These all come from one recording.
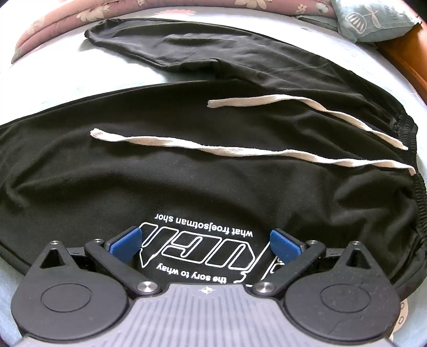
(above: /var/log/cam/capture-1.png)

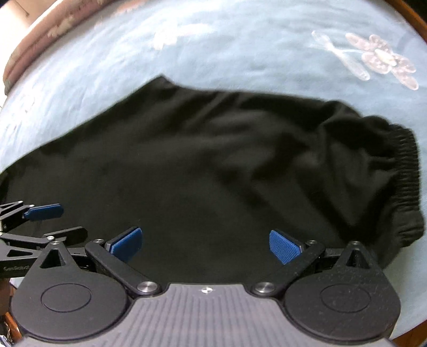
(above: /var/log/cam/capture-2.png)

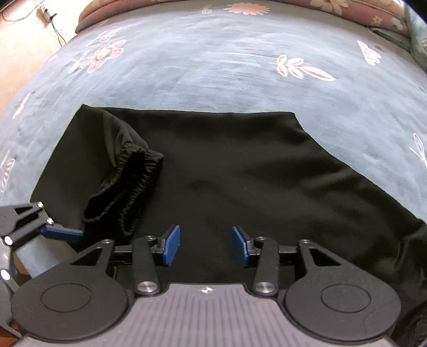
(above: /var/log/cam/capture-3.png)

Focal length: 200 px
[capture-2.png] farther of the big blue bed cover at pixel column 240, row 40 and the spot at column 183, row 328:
big blue bed cover at pixel column 240, row 40
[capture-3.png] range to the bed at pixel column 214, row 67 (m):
0.319
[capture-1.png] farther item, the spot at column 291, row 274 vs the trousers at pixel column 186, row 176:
trousers at pixel column 186, row 176
